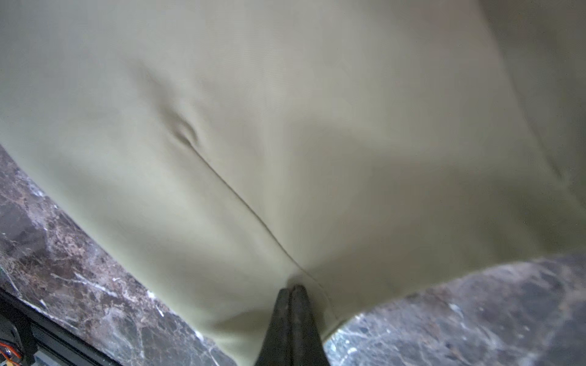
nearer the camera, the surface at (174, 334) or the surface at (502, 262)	The surface at (502, 262)
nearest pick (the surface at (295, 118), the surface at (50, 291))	The surface at (295, 118)
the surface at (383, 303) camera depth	0.094 metres
